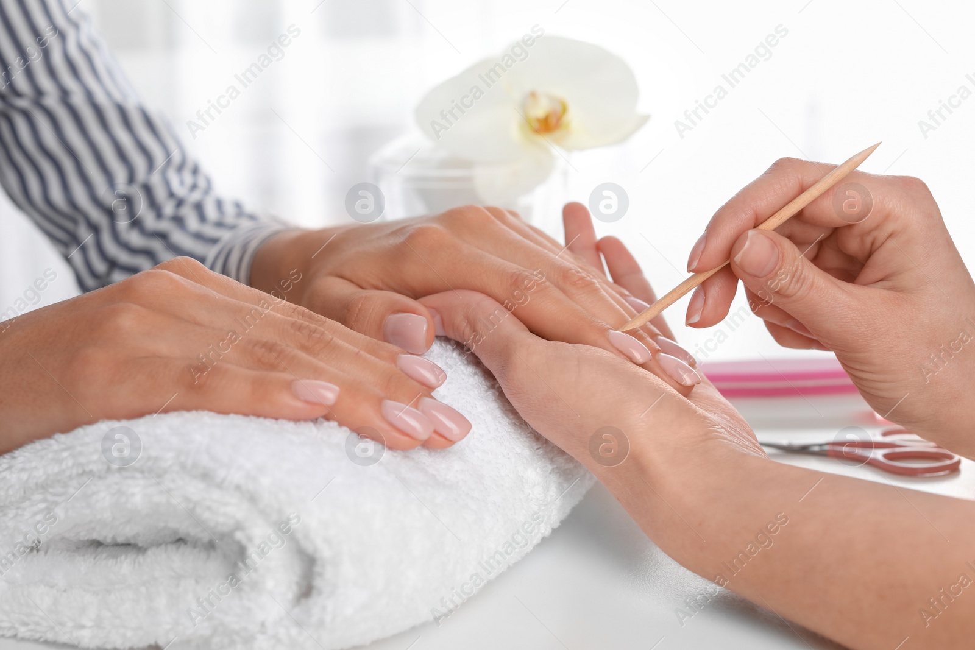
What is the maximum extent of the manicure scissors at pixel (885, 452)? 7.8 cm, roughly.
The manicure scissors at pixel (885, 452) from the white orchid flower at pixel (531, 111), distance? Around 21.9 cm, point to point.
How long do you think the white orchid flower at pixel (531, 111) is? 10.2 cm end to end.
